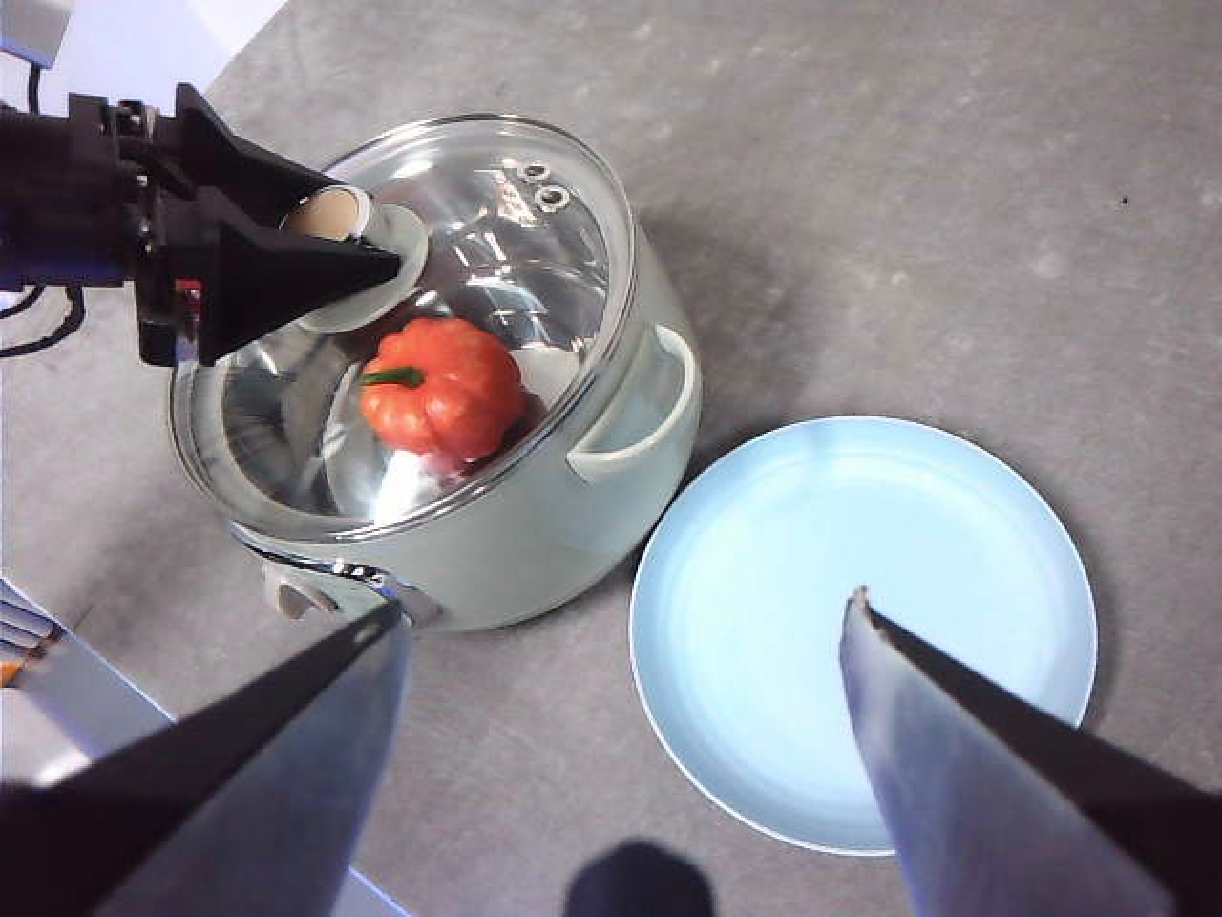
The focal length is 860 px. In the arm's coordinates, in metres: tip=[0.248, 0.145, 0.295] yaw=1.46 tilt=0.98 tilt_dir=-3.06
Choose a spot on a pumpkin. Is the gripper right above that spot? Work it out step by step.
Pumpkin: at (443, 388)
Spot straight below the gripper: (797, 879)
Error right in the image ≈ -0.136 m
Error up in the image ≈ 0.198 m
Image right, in the arm's axes = (cos(yaw), sin(yaw)) = (cos(1.46), sin(1.46)) = (0.111, 0.994)
Image up, in the arm's axes = (-sin(yaw), cos(yaw)) = (-0.994, 0.111)
Move = error right × image right + error up × image up = -0.136 × (0.111, 0.994) + 0.198 × (-0.994, 0.111) = (-0.212, -0.113) m
New position = tip + move = (0.248, 0.145) + (-0.212, -0.113) = (0.036, 0.032) m
Distance to move = √((-0.212)² + (-0.113)²) = 0.240 m
Lined up (within 0.02 m)? 0.240 ≥ 0.02, so no
